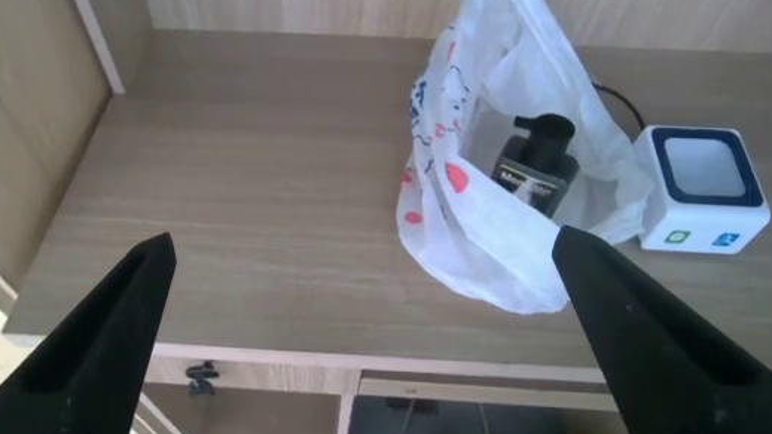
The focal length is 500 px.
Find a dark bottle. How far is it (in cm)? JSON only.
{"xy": [536, 170], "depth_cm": 39.0}
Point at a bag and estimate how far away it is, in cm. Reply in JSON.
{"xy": [503, 73], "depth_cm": 54.0}
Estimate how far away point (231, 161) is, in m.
0.523
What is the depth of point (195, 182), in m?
0.505
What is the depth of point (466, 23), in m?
0.445
